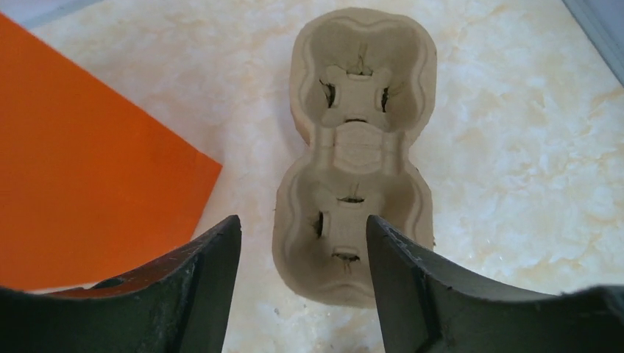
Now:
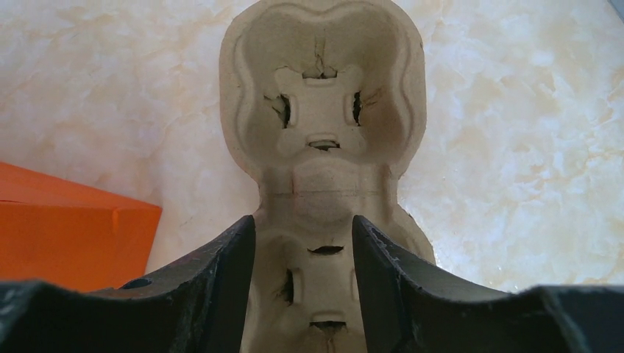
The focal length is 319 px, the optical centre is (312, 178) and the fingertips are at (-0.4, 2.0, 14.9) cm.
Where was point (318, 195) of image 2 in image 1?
[352, 146]
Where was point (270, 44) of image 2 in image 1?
[327, 44]
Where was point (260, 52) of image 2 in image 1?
[319, 49]
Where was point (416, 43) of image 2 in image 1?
[431, 50]
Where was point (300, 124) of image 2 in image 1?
[341, 106]
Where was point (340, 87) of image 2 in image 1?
[373, 82]
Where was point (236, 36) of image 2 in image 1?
[307, 35]
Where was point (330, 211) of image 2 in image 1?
[359, 158]
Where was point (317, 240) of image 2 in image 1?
[345, 186]
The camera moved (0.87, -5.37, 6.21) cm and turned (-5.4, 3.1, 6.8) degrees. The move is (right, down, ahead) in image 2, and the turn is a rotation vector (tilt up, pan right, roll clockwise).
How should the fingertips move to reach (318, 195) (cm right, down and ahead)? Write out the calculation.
Match in image 1: (352, 146)
Lens distortion: small
Corrected for the turn = (352, 146) rotated by (5.4, -3.1, -6.8) degrees = (329, 112)
Parallax in y = 112 - 195 = -83 px
Pixels from centre = 112 - 178 = -66 px
Depth = (focal length × move down - pixels from centre × move ahead) / parallax = (319 × (-5.37) - (-66) × 6.21) / (-83) = (-1713.03 - (-409.86)) / (-83) = -1303.17 / (-83) = 15.7 cm
Right of the camera = (x - centre x) × depth / focal length = (318 - 312) × 15.7 / 319 = 0.3 cm
Down from the camera = (y - centre y) × depth / focal length = (195 - 178) × 15.7 / 319 = 0.8 cm
Offset = (right, down, depth) - fingertips = (0.3, 0.8, 15.7) - (-0.4, 2.0, 14.9) = (0.7, -1.2, 0.8) cm
Between the fingers? maybe
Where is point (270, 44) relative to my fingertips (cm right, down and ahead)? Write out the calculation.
Match in image 1: (327, 44)
Lens distortion: small
Corrected for the turn = (327, 44) rotated by (5.4, -3.1, -6.8) degrees = (292, 7)
Parallax in y = 7 - 44 = -37 px
Pixels from centre = 7 - 178 = -171 px
Depth = (focal length × move down - pixels from centre × move ahead) / parallax = (319 × (-5.37) - (-171) × 6.21) / (-37) = (-1713.03 - (-1061.91)) / (-37) = -651.12 / (-37) = 17.6 cm
Right of the camera = (x - centre x) × depth / focal length = (270 - 312) × 17.6 / 319 = -2.3 cm
Down from the camera = (y - centre y) × depth / focal length = (44 - 178) × 17.6 / 319 = -7.4 cm
Offset = (right, down, depth) - fingertips = (-2.3, -7.4, 17.6) - (-0.4, 2.0, 14.9) = (-1.9, -9.4, 2.7) cm
Between the fingers? no
